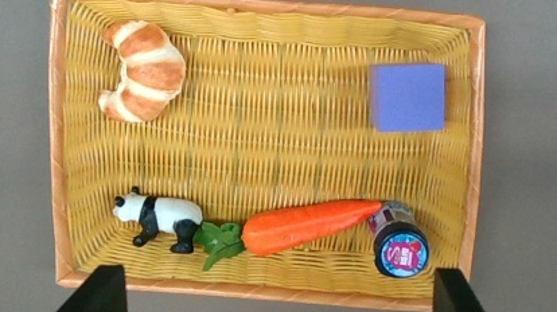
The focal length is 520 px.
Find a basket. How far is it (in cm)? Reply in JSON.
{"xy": [268, 129], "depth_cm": 54.0}
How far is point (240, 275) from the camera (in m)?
0.511
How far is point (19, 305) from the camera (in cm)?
55.9
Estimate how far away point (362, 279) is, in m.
0.522
